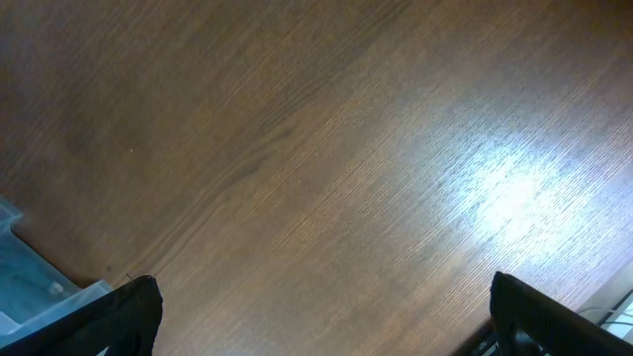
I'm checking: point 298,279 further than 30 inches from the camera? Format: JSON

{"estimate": false}

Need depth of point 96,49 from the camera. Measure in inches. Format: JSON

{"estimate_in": 12.2}

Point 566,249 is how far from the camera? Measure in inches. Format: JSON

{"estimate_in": 14.1}

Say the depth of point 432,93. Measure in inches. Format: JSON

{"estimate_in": 12.9}

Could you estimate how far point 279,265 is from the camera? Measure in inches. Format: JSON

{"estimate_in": 13.7}

